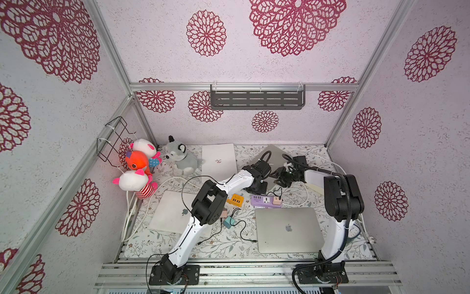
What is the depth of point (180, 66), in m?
0.881
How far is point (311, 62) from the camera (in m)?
0.869
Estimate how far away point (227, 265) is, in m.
0.787
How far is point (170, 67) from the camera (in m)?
0.884
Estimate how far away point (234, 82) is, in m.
0.943
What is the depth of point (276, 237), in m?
0.851
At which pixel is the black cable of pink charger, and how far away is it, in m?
(221, 220), 0.901 m
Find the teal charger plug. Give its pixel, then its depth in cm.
(229, 222), 86.6 cm
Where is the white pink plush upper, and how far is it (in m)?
(144, 146), 0.956 m
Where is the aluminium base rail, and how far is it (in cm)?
(110, 274), 77.0 cm
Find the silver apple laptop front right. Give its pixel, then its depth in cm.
(279, 230), 86.5 cm
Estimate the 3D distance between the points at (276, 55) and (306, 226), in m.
0.820
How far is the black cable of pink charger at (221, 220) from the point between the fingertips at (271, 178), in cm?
36.3
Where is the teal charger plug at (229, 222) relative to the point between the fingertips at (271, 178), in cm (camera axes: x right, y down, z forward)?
-23.6, 19.4, -16.6
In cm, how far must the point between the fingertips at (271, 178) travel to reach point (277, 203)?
16.1
